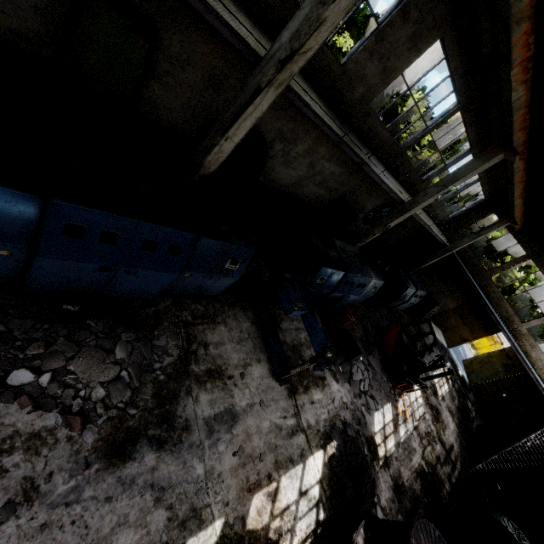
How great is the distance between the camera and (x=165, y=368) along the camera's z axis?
5.12 m

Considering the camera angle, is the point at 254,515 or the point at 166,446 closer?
the point at 166,446

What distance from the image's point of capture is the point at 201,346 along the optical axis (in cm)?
591

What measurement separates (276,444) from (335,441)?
7.17ft

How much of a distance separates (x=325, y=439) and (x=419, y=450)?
5.84 metres

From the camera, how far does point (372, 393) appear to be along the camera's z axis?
9969 mm

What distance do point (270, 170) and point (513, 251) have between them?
26.7 metres

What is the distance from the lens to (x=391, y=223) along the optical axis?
39.9 ft

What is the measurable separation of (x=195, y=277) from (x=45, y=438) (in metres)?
3.23

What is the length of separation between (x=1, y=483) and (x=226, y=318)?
4358 mm

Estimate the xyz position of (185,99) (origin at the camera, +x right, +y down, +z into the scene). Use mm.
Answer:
(-2500, -4988, 7883)

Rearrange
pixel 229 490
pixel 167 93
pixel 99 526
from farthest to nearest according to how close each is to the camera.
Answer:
pixel 167 93 → pixel 229 490 → pixel 99 526

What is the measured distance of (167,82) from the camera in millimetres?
7363

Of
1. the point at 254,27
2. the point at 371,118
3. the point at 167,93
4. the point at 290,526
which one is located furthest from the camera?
the point at 371,118

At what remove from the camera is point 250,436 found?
566 centimetres

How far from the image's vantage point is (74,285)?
4.40 m

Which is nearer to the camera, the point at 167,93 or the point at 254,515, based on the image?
the point at 254,515

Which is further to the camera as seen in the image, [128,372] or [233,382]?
[233,382]

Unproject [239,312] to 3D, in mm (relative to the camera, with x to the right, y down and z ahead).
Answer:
(-868, 1071, 7215)

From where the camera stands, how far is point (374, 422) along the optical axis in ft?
29.9

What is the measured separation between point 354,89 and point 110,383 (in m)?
10.7

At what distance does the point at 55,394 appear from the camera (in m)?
3.78

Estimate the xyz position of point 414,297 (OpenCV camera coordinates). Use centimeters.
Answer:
(835, 147, 1595)
